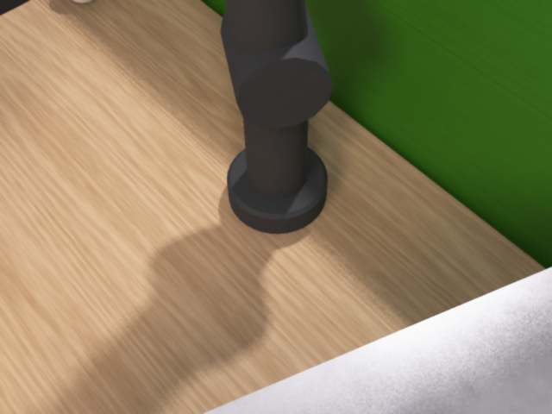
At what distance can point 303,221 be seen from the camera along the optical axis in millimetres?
733

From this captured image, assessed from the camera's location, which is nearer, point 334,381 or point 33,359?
point 334,381

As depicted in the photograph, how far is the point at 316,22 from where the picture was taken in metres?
0.797

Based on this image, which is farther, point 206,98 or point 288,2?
point 206,98

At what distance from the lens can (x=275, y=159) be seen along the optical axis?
0.674m

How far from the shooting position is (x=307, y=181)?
73.9cm

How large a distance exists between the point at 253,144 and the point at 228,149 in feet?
0.475

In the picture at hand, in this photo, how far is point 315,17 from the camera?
0.792 m

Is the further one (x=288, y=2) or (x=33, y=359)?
(x=33, y=359)

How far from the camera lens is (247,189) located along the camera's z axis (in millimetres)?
734

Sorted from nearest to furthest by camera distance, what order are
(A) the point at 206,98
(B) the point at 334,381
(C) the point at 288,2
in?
(B) the point at 334,381 → (C) the point at 288,2 → (A) the point at 206,98

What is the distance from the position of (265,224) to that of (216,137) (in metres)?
0.148

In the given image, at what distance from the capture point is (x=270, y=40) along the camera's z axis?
552 millimetres

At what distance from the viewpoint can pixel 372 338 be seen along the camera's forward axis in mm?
675

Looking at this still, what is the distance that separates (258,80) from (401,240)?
0.262 metres

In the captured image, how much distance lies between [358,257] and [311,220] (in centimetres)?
6.2

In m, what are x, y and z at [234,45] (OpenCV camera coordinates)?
(-0.035, -0.134, 0.590)

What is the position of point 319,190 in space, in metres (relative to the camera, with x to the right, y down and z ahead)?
(0.045, -0.017, 0.733)

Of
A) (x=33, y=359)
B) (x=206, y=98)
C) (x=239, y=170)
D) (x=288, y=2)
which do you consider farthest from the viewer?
(x=206, y=98)

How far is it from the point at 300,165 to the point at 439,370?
301 mm

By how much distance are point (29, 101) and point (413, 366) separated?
60.7 centimetres

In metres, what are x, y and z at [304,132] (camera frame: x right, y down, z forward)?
(0.027, -0.070, 0.667)

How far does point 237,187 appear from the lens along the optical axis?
2.414 feet
